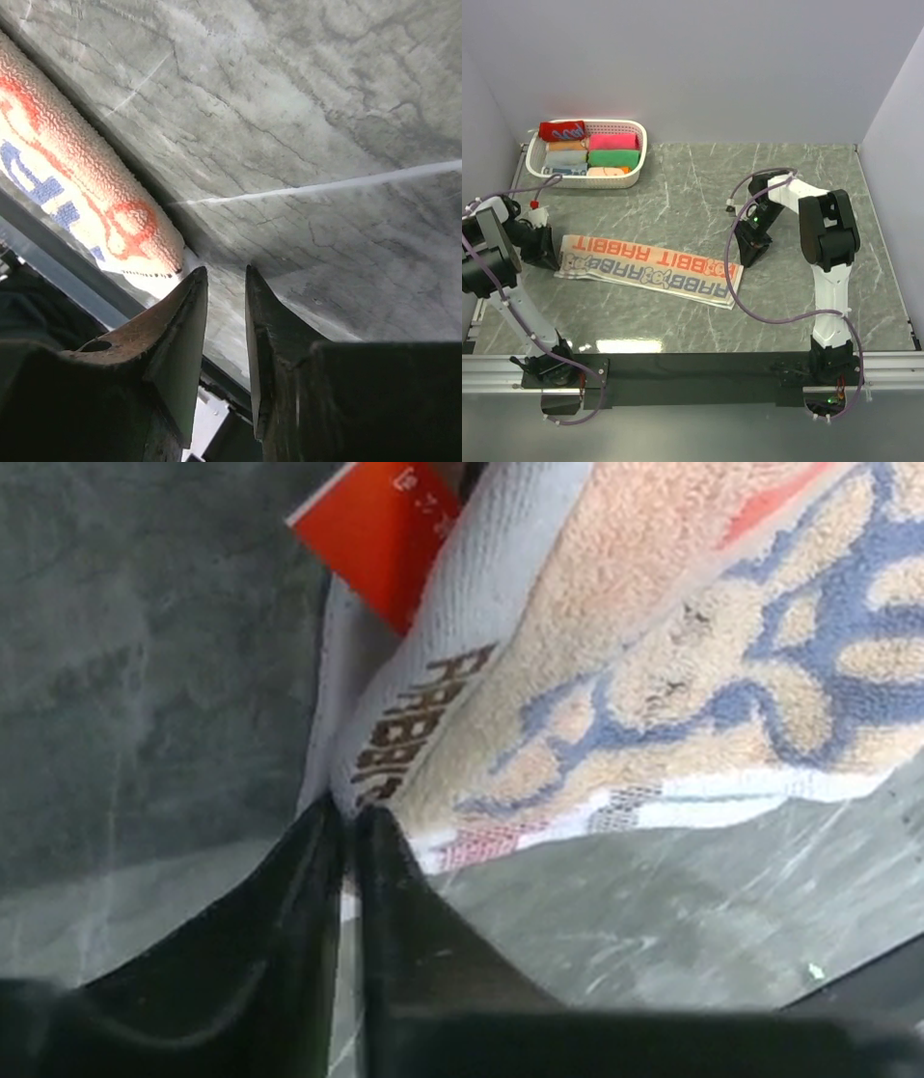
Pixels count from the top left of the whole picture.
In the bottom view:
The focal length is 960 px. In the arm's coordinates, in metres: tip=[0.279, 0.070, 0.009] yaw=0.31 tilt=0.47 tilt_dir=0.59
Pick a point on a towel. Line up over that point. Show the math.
Towel: at (779, 487)
Going straight down, the gripper lands at: (335, 803)
Offset right in the picture ≈ 0.058 m
Offset up in the picture ≈ 0.052 m
Picture right, in the arm's axes = (cos(yaw), sin(yaw)) = (cos(0.31), sin(0.31)) = (0.952, 0.305)
Picture up, in the arm's axes = (-sin(yaw), cos(yaw)) = (-0.305, 0.952)
Move = offset right × picture right + offset up × picture up = 0.058 × (0.952, 0.305) + 0.052 × (-0.305, 0.952) = (0.039, 0.067) m
New position = tip + move = (0.279, 0.070) + (0.039, 0.067) = (0.318, 0.137) m
Distance to move = √(0.039² + 0.067²) = 0.078 m
Lined up already (within 0.02 m)? 0.078 ≥ 0.02, so no
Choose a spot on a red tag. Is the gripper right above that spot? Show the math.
Red tag: at (386, 524)
Going straight down, the gripper lands at: (335, 803)
Offset right in the picture ≈ 0.005 m
Offset up in the picture ≈ 0.054 m
Picture right, in the arm's axes = (cos(yaw), sin(yaw)) = (cos(0.31), sin(0.31)) = (0.952, 0.305)
Picture up, in the arm's axes = (-sin(yaw), cos(yaw)) = (-0.305, 0.952)
Move = offset right × picture right + offset up × picture up = 0.005 × (0.952, 0.305) + 0.054 × (-0.305, 0.952) = (-0.012, 0.053) m
New position = tip + move = (0.279, 0.070) + (-0.012, 0.053) = (0.267, 0.123) m
Distance to move = √((-0.012)² + 0.053²) = 0.054 m
Lined up (within 0.02 m)? 0.054 ≥ 0.02, so no
